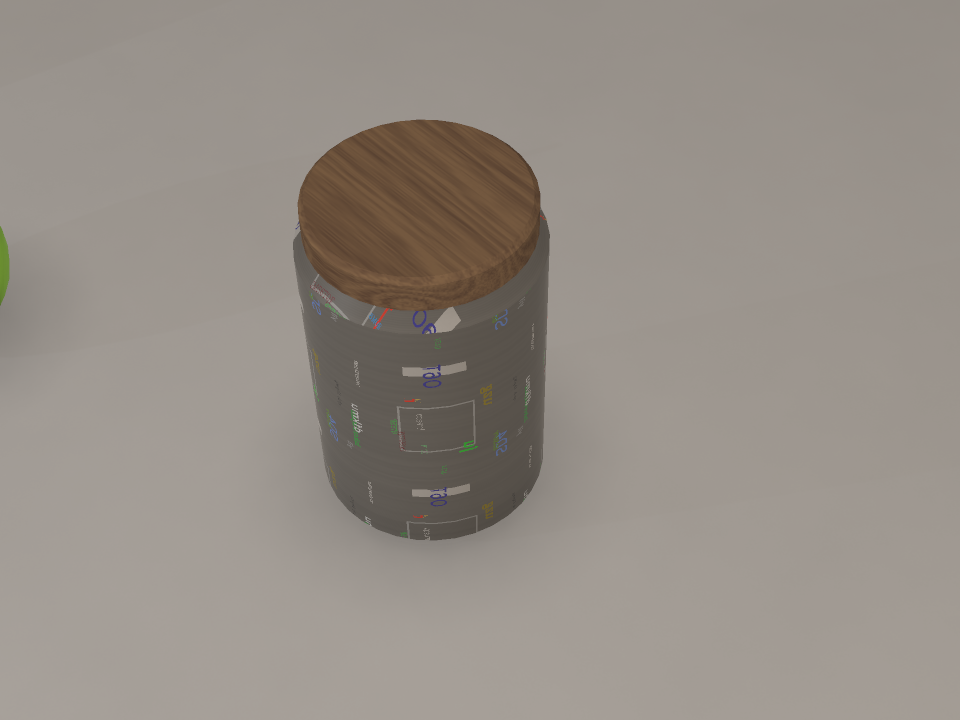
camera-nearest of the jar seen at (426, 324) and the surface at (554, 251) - The jar seen at (426, 324).
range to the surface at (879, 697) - 0.516 metres.
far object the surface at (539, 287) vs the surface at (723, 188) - The surface at (723, 188).
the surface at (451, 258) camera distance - 0.462 metres.
